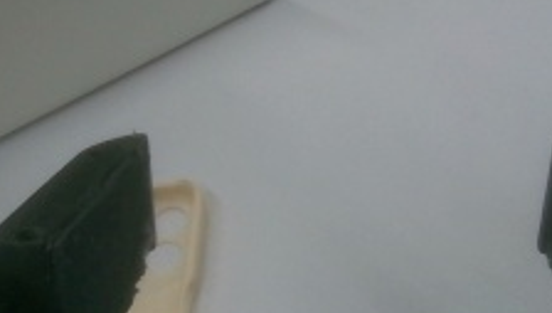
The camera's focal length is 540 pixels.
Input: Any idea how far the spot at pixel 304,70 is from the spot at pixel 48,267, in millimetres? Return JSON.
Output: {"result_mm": 292}
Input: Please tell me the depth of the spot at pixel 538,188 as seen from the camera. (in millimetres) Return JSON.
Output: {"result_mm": 253}
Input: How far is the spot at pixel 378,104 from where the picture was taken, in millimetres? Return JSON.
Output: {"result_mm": 311}
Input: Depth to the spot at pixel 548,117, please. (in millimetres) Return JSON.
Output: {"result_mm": 282}
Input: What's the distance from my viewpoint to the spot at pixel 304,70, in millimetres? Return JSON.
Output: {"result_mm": 344}
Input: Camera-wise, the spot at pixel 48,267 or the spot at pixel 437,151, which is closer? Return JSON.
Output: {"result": "spot at pixel 48,267"}
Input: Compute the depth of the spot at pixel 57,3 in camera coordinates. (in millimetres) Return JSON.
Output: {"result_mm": 312}
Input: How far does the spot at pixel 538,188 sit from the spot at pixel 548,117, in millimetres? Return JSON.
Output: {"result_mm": 52}
